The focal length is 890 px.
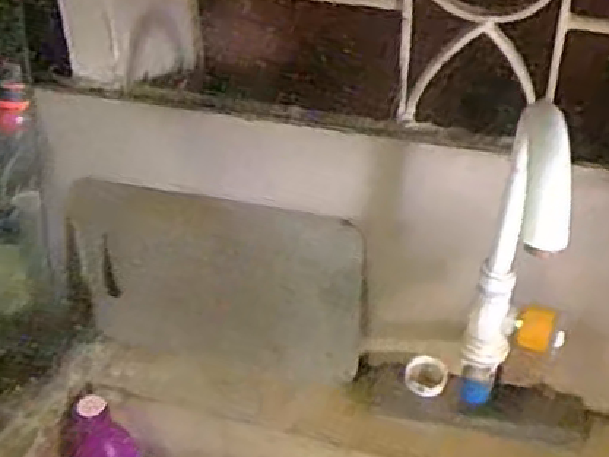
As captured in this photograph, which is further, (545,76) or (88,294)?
(88,294)

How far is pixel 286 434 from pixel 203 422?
0.089 metres

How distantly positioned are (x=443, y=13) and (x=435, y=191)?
158 millimetres

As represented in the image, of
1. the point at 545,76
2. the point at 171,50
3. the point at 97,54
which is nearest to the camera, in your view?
the point at 545,76

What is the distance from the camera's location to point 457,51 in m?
0.693

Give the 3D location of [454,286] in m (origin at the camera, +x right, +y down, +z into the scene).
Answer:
(0.140, 0.054, 0.827)

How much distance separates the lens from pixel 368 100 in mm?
743

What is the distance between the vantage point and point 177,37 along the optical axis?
87.1 cm

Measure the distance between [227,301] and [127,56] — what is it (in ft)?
0.843

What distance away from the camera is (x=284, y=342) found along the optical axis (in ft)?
2.977

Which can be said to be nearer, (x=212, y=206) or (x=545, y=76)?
(x=545, y=76)

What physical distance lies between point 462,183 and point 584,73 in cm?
13.6

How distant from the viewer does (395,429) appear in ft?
3.019

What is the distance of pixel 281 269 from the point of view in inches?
34.12

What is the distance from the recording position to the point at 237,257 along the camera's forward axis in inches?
34.13

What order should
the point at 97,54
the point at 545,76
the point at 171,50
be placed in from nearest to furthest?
the point at 545,76
the point at 97,54
the point at 171,50

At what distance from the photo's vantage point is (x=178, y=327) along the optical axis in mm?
903

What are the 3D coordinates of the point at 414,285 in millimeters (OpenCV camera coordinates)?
(104, 54, 842)

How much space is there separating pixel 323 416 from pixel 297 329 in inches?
3.97

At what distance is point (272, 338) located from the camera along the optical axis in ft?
2.975

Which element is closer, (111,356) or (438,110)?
(438,110)

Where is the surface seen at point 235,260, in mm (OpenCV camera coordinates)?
(-67, 31, 869)

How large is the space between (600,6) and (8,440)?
657 millimetres
